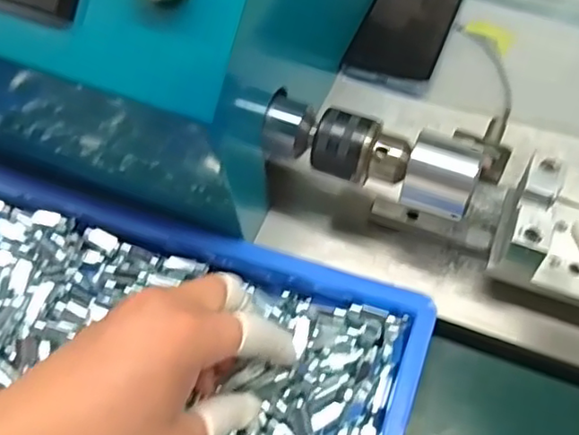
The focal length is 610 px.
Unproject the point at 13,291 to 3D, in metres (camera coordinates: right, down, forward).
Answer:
(-0.178, 0.047, 0.427)

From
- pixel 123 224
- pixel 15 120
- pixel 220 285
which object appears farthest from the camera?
pixel 15 120

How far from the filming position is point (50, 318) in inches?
15.93

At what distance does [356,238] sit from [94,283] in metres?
0.176

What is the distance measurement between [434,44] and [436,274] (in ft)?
0.625

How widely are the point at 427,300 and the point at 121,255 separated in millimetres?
205

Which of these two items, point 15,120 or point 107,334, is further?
point 15,120

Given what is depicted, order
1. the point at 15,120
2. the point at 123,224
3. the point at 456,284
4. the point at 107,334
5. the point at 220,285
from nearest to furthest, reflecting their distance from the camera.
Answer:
1. the point at 107,334
2. the point at 220,285
3. the point at 456,284
4. the point at 123,224
5. the point at 15,120

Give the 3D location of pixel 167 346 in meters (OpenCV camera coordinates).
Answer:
(-0.054, 0.058, 0.290)

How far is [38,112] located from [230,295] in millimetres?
250

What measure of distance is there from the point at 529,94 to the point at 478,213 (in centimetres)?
12.5

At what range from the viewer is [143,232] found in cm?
42.1

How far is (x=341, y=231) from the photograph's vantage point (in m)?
0.419

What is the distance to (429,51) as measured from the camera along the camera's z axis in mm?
463

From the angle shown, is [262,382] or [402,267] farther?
[402,267]

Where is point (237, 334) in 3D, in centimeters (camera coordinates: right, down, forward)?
(-2.5, 5.7, 31.1)

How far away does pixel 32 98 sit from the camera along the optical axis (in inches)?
19.56

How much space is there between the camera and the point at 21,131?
1.574 feet

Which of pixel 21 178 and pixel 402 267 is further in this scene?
pixel 21 178

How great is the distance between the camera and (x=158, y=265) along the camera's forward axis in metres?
0.416

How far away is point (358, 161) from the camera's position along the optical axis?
341 millimetres

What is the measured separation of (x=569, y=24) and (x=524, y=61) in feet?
0.239

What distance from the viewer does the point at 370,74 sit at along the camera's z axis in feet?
1.516
